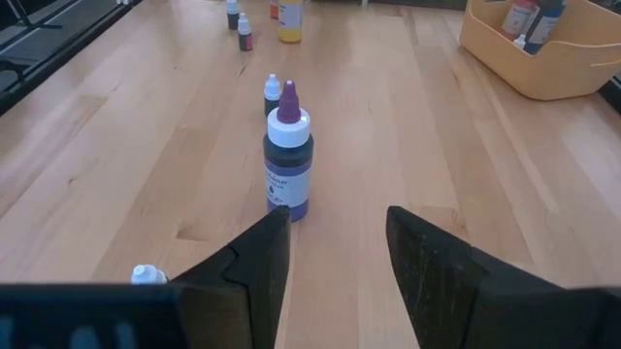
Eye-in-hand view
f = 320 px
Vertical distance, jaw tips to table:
0.122m.
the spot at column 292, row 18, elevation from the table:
0.036m.
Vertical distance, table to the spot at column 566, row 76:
0.040m.
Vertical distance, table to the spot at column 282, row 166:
0.063m.
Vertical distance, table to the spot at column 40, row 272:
0.000m.
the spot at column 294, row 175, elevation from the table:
0.054m.
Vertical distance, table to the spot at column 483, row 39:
0.035m.
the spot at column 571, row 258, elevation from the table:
0.000m.
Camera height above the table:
0.214m.
